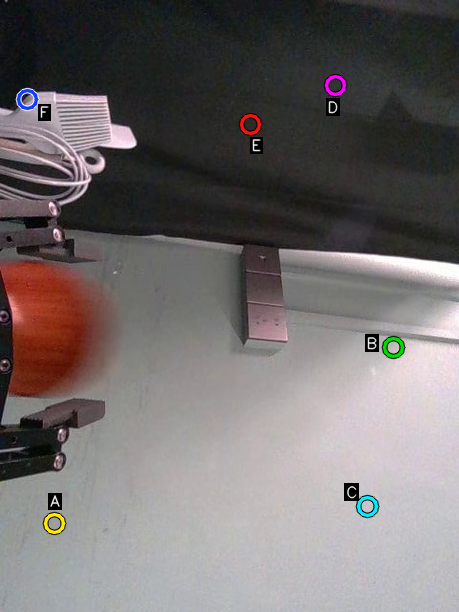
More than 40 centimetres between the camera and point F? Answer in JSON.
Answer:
{"estimate": false}
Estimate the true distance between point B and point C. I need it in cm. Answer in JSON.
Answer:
{"estimate_cm": 34.2}
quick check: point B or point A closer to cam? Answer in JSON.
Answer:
{"estimate": "point A"}
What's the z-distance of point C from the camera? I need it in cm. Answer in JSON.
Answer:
{"estimate_cm": 66.1}
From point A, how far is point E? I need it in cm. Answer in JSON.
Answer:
{"estimate_cm": 75.8}
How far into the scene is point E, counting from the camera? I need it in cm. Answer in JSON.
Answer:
{"estimate_cm": 71.8}
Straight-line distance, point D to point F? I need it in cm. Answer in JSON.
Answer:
{"estimate_cm": 62.7}
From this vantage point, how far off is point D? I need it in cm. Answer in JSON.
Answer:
{"estimate_cm": 68.2}
